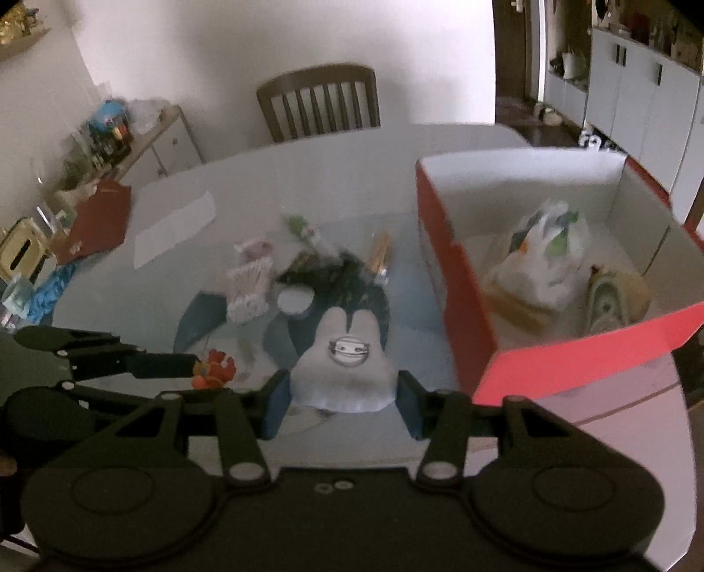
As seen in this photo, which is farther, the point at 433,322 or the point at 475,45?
the point at 475,45

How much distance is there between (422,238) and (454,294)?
12.2 centimetres

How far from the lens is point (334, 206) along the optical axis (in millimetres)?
440

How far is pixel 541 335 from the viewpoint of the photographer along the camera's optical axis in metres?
0.263

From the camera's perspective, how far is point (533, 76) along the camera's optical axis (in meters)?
2.090

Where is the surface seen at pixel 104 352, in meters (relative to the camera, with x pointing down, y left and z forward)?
(0.034, 0.156, 0.167)

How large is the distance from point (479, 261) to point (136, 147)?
114.4 centimetres

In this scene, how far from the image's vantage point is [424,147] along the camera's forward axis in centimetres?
51.0

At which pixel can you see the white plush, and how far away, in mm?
(343, 365), 136 mm

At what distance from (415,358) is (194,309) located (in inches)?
10.39

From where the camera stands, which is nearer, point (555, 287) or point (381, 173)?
point (555, 287)

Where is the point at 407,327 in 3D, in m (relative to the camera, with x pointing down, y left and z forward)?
(0.026, -0.058, 0.304)

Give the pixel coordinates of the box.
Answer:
(462, 282)

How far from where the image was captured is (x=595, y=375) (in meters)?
0.207

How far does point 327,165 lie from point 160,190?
15.24 inches

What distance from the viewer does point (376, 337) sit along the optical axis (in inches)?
5.98

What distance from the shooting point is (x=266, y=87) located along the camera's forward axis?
1.009 m

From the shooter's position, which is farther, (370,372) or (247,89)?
(247,89)

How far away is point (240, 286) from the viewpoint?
13.81 inches
